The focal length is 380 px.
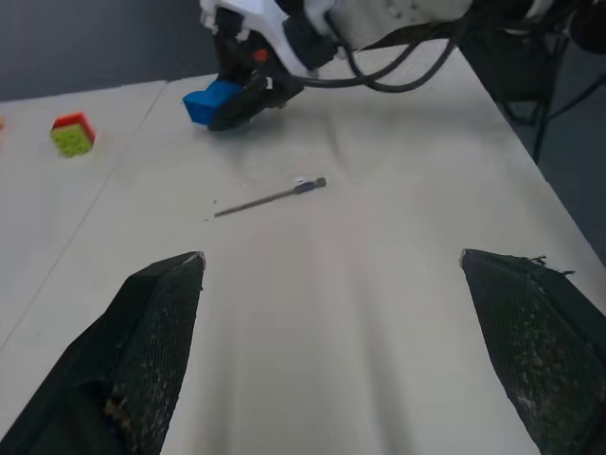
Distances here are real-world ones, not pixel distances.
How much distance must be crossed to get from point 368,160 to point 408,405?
0.209 meters

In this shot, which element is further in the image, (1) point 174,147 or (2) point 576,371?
(1) point 174,147

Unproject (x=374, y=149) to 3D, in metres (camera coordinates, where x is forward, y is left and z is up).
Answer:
(0.344, -0.066, 0.074)

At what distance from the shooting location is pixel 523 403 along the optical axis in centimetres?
7.5

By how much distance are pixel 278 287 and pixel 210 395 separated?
0.254 feet

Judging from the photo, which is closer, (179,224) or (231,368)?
(231,368)

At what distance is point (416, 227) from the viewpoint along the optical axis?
270 millimetres

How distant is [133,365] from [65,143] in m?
0.456

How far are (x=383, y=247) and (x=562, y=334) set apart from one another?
196 mm

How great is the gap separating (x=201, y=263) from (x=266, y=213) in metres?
0.204

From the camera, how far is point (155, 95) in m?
0.518

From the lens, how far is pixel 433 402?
188 mm

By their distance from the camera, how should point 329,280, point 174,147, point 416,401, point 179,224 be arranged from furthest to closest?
point 174,147, point 179,224, point 329,280, point 416,401

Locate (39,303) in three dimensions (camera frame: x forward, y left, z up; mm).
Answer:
(280, 200, -56)

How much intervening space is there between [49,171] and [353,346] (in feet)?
1.318

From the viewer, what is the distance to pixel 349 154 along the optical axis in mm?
344

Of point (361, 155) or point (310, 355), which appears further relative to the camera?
point (361, 155)

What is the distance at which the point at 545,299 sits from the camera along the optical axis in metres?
0.069

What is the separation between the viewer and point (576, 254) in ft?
0.773

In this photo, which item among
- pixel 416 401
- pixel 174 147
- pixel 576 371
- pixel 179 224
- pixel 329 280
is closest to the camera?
pixel 576 371

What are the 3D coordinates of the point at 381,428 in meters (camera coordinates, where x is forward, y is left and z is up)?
(0.183, -0.039, -0.099)

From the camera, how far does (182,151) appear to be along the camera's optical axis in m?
0.397

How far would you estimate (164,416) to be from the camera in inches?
2.85
